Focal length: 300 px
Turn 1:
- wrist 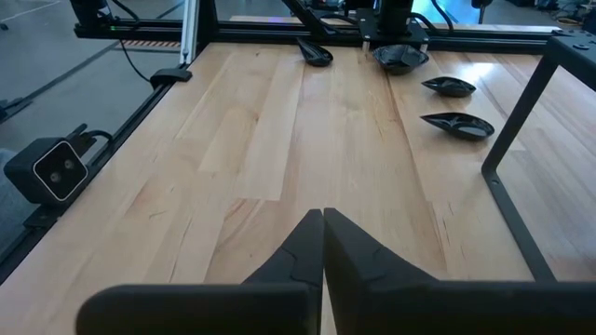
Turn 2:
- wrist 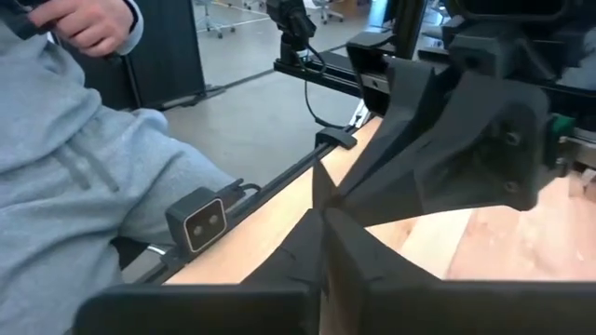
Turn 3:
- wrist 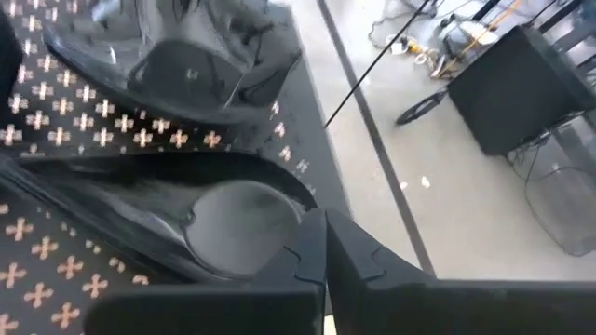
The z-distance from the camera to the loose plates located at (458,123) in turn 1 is 36.6 cm.
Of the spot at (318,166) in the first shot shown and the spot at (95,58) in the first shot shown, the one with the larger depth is the spot at (95,58) in the first shot shown.
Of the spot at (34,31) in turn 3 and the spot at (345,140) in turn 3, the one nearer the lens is the spot at (34,31) in turn 3.
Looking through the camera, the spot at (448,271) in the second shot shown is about 28.8 cm away.
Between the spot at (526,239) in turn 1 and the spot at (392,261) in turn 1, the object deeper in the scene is the spot at (526,239) in turn 1.
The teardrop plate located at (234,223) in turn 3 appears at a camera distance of 13.2 cm.
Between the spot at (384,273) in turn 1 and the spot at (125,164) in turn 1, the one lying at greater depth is the spot at (125,164) in turn 1.
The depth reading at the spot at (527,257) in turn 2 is 30.6 cm.
